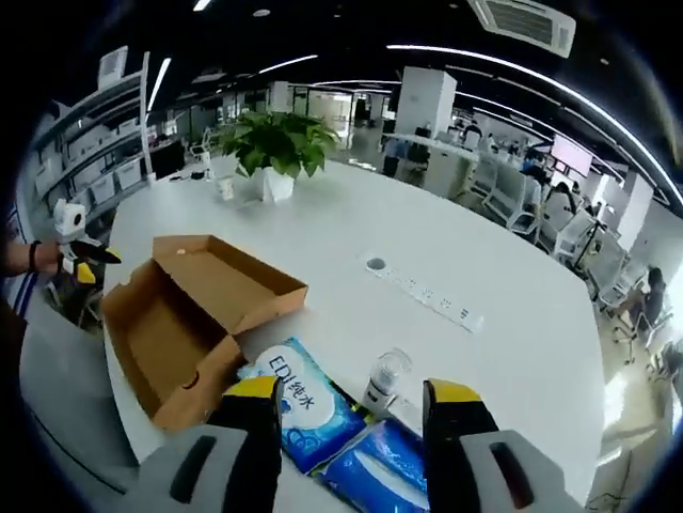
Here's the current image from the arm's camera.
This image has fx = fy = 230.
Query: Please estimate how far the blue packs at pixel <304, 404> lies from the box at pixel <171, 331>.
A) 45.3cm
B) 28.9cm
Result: B
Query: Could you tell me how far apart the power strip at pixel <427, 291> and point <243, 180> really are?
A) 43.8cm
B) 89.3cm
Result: B
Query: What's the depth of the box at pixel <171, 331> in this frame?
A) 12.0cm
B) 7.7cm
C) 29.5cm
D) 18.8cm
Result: C
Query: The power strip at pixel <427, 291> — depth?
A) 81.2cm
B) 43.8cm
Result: B
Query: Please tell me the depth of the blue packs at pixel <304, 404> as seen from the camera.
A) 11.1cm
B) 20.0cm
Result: B
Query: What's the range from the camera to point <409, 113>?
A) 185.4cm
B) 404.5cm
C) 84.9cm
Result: B
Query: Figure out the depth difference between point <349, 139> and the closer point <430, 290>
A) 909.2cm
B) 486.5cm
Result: B
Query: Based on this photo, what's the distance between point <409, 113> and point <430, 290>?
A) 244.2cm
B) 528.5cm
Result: B
